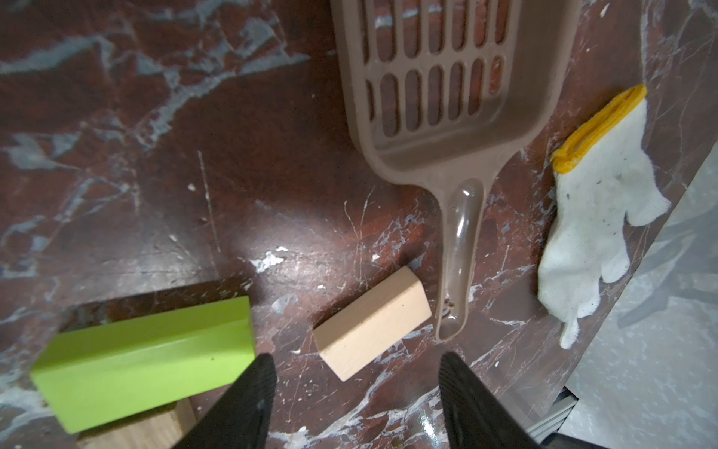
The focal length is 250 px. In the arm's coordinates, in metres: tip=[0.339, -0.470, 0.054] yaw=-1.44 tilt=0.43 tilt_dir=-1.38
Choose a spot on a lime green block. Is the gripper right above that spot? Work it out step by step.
Lime green block: pixel (108, 371)
Spot straight below the gripper: (326, 300)
Error right in the picture ≈ -0.078 m
Error up in the picture ≈ 0.010 m (as if seen from straight overhead; perspective puts the point's pixel below the landing spot)
Picture right, in the arm's axes = (cos(yaw), sin(yaw)) = (cos(-1.44), sin(-1.44)) = (0.130, -0.991)
Picture up, in the arm's axes = (-sin(yaw), cos(yaw)) = (0.991, 0.130)
Move = error right * picture right + error up * picture up = -0.078 * (0.130, -0.991) + 0.010 * (0.991, 0.130) = (0.000, 0.079) m
Target = tip + move = (0.339, -0.470) + (0.000, 0.079) = (0.339, -0.391) m
Length of the move = sqrt(0.000^2 + 0.079^2) = 0.079 m
Lined up (within 0.02 m)? 0.079 >= 0.02, so no
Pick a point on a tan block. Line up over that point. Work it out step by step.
Tan block: pixel (375, 321)
Spot straight below the gripper: (326, 300)
Error right in the picture ≈ 0.019 m
Error up in the picture ≈ -0.008 m
Picture right, in the arm's axes = (cos(yaw), sin(yaw)) = (cos(-1.44), sin(-1.44)) = (0.130, -0.991)
Picture up, in the arm's axes = (-sin(yaw), cos(yaw)) = (0.991, 0.130)
Move = error right * picture right + error up * picture up = 0.019 * (0.130, -0.991) + (-0.008) * (0.991, 0.130) = (-0.005, -0.020) m
Target = tip + move = (0.339, -0.470) + (-0.005, -0.020) = (0.334, -0.490) m
Length of the move = sqrt((-0.005)^2 + (-0.020)^2) = 0.021 m
Already lined up (within 0.02 m)? 0.021 >= 0.02, so no
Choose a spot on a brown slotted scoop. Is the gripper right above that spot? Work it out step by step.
Brown slotted scoop: pixel (439, 125)
Spot straight below the gripper: (326, 300)
Error right in the picture ≈ 0.054 m
Error up in the picture ≈ 0.076 m
Picture right, in the arm's axes = (cos(yaw), sin(yaw)) = (cos(-1.44), sin(-1.44)) = (0.130, -0.991)
Picture up, in the arm's axes = (-sin(yaw), cos(yaw)) = (0.991, 0.130)
Move = error right * picture right + error up * picture up = 0.054 * (0.130, -0.991) + 0.076 * (0.991, 0.130) = (0.082, -0.044) m
Target = tip + move = (0.339, -0.470) + (0.082, -0.044) = (0.421, -0.514) m
Length of the move = sqrt(0.082^2 + (-0.044)^2) = 0.093 m
Lined up (within 0.02 m)? 0.093 >= 0.02, so no
